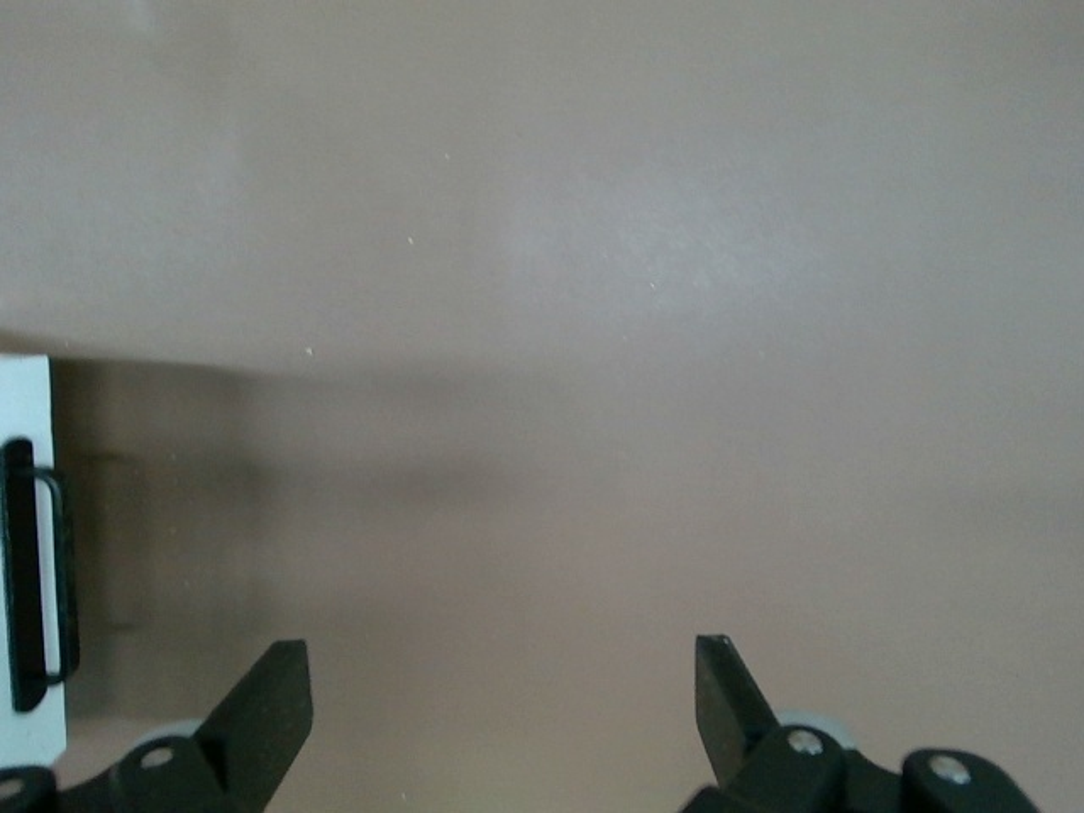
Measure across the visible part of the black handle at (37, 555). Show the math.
Actual span: about 18.2 cm
Opposite edges: (29, 441), (47, 688)
Span in pixels = sqrt((47 - 29)^2 + (688 - 441)^2) = 248 px
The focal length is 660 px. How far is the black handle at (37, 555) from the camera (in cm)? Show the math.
Distance from the camera = focal length * actual span / span in pixels = 660 * 18.2 / 248 = 48.4 cm
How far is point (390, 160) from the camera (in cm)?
56.1
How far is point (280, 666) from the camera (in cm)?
14.1
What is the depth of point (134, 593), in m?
0.624
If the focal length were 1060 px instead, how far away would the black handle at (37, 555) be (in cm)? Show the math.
Distance from the camera = focal length * actual span / span in pixels = 1060 * 18.2 / 248 = 77.8 cm
